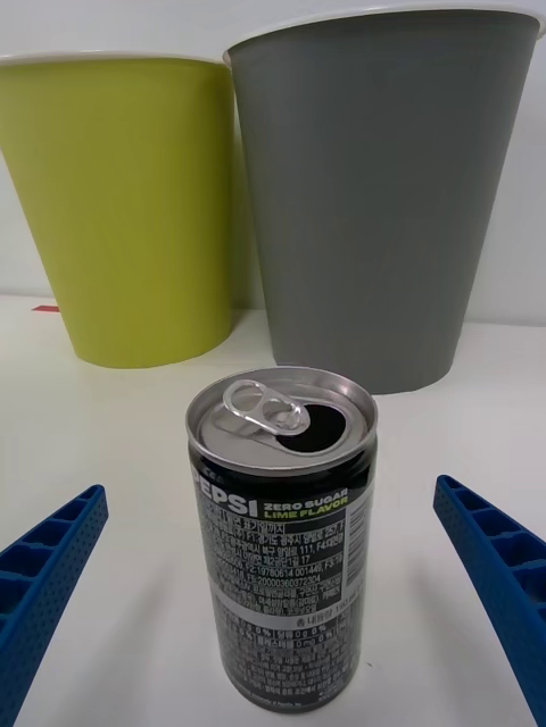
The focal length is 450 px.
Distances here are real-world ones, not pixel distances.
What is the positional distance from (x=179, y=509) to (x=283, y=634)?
0.123m

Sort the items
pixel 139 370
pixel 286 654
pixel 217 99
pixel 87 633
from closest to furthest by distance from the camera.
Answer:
pixel 286 654 → pixel 87 633 → pixel 217 99 → pixel 139 370

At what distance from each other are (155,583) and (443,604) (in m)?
0.121

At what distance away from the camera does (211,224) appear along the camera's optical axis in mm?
373

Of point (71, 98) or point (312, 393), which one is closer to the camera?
point (312, 393)

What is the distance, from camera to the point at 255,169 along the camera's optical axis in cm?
29.7

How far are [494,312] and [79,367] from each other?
40.9cm

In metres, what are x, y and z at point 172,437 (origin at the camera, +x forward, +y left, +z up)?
(0.298, 0.064, -0.047)

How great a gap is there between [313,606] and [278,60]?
0.262m

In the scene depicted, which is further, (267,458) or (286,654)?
(286,654)

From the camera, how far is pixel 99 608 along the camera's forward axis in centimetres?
18.4

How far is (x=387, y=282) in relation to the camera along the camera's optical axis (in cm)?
29.4

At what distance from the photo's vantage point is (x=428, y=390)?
0.340 metres

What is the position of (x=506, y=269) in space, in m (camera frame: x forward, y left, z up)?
(0.432, -0.232, 0.095)

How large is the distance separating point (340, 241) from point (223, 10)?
280mm

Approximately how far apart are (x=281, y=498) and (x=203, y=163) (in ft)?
1.010

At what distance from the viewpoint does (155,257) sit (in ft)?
1.169

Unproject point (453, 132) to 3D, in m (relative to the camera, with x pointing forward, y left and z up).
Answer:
(0.247, -0.103, 0.132)

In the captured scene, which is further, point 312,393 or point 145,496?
point 145,496

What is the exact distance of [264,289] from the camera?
0.355 meters

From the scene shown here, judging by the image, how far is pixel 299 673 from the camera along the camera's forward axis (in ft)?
0.438

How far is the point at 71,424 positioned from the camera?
318 mm

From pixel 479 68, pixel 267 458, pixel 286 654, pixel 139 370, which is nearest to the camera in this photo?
pixel 267 458
